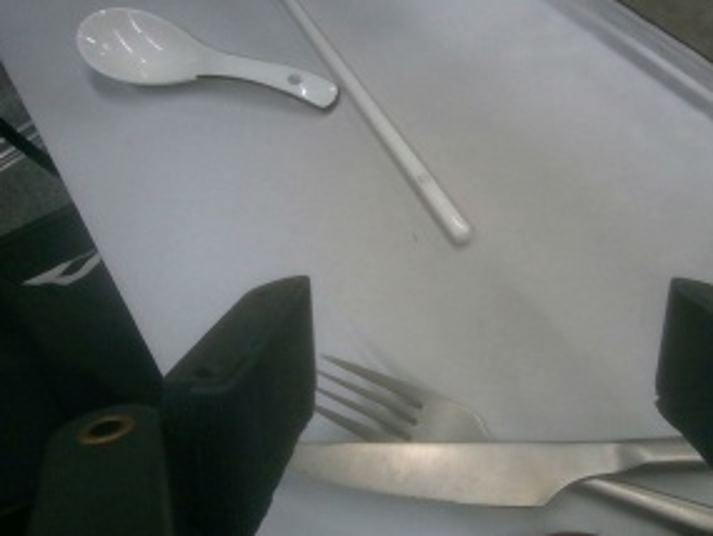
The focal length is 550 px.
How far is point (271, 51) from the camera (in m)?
0.28
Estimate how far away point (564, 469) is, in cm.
17.1
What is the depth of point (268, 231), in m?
0.23
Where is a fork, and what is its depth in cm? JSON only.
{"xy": [414, 417], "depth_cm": 18.7}
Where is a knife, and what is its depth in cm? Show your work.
Pixel: (499, 474)
Opposite edges: (496, 444), (497, 504)
Size in pixels = √((497 − 496)² + (504 − 444)²) = 60 px
Real size ≈ 1.8 cm
Distance = focal length × real size / size in pixels = 550 × 1.8 / 60 = 16.5 cm
